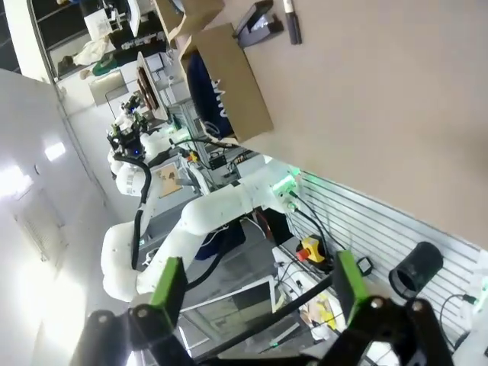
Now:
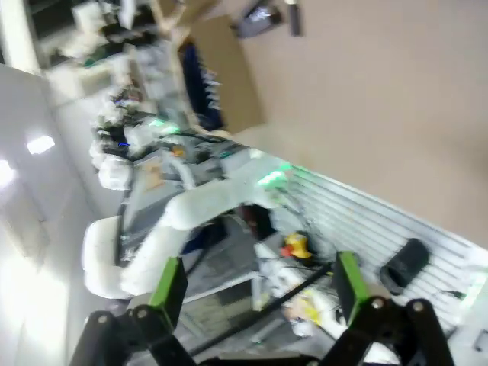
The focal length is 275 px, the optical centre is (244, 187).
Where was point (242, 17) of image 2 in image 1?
[242, 25]
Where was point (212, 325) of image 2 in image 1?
[229, 328]
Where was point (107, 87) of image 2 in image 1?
[119, 94]
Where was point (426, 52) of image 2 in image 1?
[425, 55]
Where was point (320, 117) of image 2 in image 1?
[325, 124]
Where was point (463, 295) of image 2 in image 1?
[475, 299]
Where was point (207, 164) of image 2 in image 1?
[223, 169]
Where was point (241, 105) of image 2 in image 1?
[247, 113]
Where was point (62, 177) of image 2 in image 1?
[79, 183]
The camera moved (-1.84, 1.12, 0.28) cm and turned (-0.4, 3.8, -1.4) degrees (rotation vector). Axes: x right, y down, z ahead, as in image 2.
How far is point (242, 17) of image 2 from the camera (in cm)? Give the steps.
In image 1: (242, 25)
Lens distortion: too large to triangulate
Estimated depth ≈ 39.8 cm
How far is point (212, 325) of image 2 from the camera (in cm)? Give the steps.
In image 1: (229, 328)
Lens distortion: too large to triangulate
Estimated depth ≈ 110.2 cm
